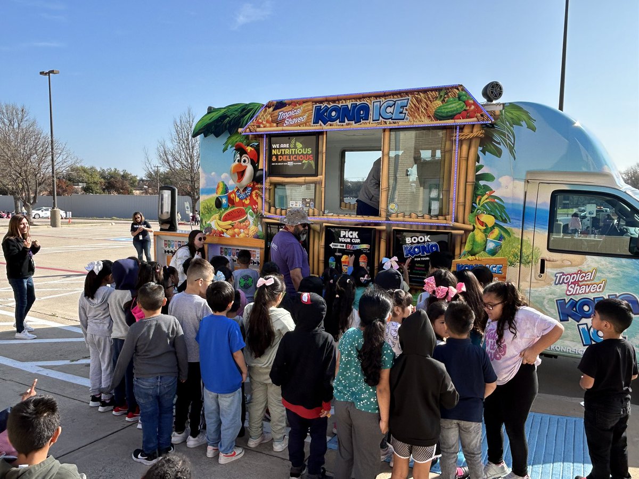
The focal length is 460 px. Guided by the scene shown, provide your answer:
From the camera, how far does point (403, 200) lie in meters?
5.91

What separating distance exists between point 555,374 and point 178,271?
5.07 m

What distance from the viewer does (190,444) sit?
4.11 metres

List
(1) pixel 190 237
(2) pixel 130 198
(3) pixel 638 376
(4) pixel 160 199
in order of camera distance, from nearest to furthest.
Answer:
(3) pixel 638 376 < (1) pixel 190 237 < (4) pixel 160 199 < (2) pixel 130 198

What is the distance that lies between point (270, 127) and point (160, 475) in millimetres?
5466

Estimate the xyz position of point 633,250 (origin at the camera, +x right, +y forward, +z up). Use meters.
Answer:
(3.30, 4.88, -0.11)

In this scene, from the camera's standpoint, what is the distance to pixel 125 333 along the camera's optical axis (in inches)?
179

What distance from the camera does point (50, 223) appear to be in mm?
33875

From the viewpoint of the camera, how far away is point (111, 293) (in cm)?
462

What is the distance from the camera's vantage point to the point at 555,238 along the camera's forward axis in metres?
5.20

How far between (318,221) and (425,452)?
12.2ft

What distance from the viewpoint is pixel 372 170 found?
6.80m

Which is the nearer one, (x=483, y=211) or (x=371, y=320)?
(x=371, y=320)

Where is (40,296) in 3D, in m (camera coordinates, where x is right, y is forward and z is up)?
(-6.20, 10.31, -1.26)

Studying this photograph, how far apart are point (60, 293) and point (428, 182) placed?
8961 millimetres

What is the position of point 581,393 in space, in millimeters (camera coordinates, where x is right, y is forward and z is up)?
(3082, 5453, -1805)

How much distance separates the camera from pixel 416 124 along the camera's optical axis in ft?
18.4

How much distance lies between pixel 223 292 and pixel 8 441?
1.68m

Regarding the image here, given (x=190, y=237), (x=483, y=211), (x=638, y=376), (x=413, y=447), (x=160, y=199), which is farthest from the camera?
(x=160, y=199)

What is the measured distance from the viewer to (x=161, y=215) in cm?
792

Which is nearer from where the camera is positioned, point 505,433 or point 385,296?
point 385,296

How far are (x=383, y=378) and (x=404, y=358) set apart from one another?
186 millimetres

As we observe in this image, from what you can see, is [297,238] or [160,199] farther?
[160,199]
